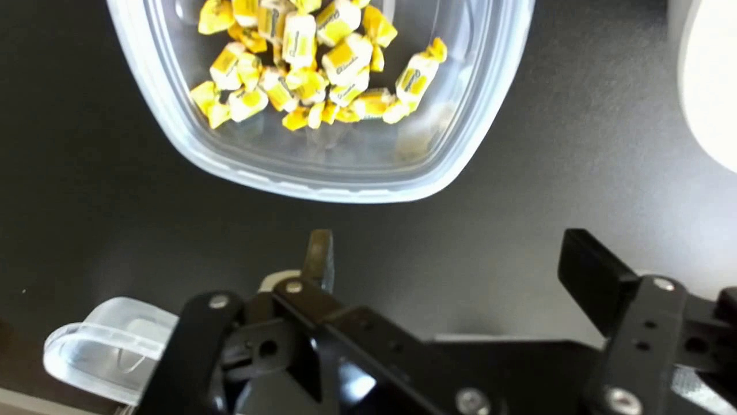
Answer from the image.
**i need the depth for the lunchbox at pixel (346, 191)**
249 mm

**Looking at this photo, is the point at (612, 391) farther from the camera than the point at (494, 321)? Reply YES or NO.**
NO

**Can you tell how far the point at (695, 289) is from the camera?**
367 mm

